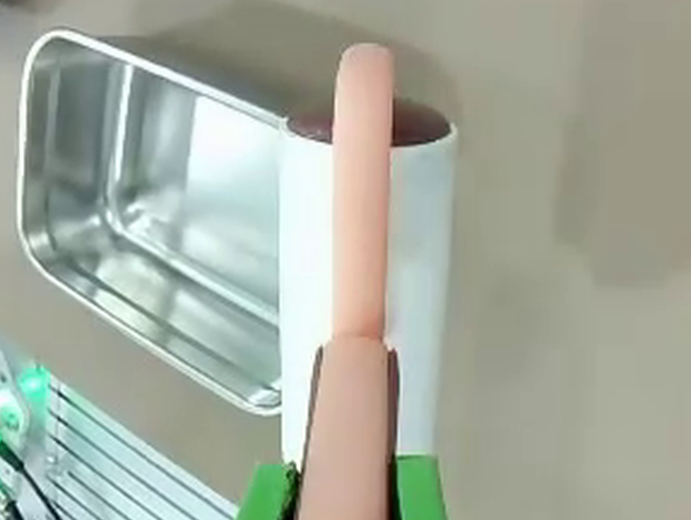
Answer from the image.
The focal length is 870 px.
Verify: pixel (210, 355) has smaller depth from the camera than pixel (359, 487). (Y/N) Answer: N
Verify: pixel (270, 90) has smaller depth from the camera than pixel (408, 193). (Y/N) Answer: N
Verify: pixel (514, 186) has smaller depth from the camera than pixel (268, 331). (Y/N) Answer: Y
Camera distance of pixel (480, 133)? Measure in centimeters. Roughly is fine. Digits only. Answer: 33
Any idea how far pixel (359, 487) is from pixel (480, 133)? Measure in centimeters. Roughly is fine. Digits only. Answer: 21
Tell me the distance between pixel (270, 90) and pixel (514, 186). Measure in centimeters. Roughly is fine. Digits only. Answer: 12
